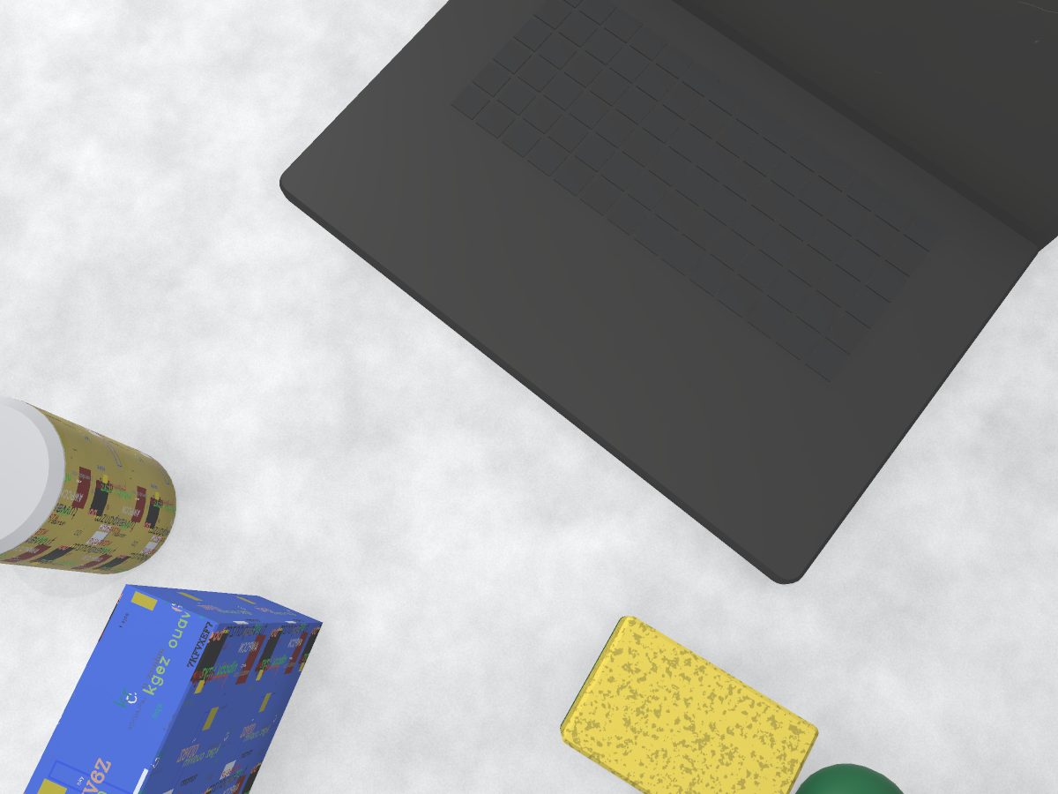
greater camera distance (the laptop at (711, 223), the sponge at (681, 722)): The laptop.
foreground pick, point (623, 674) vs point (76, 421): Point (623, 674).
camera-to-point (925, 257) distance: 48.8 centimeters.
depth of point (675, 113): 51.0 centimeters.
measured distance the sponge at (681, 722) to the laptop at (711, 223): 26.1 centimeters.
